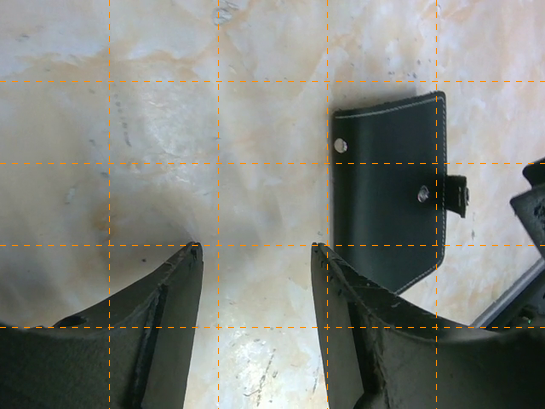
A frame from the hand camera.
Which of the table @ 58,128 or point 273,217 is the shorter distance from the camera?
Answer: table @ 58,128
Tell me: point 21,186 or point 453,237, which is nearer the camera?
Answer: point 21,186
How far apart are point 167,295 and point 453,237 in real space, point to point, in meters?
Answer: 0.239
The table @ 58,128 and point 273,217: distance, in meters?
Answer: 0.095
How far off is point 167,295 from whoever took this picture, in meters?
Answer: 0.091
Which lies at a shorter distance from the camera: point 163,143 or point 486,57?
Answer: point 163,143
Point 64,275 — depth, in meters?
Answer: 0.124
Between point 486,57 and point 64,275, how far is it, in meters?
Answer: 0.277
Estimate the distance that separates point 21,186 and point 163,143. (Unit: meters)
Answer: 0.048
